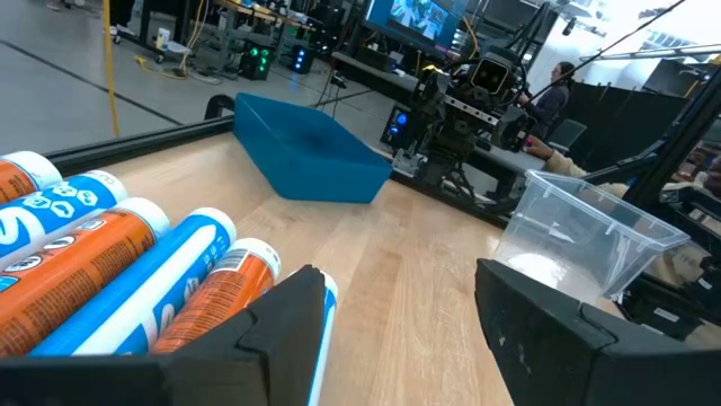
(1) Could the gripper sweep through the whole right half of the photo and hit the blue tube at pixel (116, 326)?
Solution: No.
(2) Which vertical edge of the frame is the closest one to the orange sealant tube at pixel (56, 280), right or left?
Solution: Left.
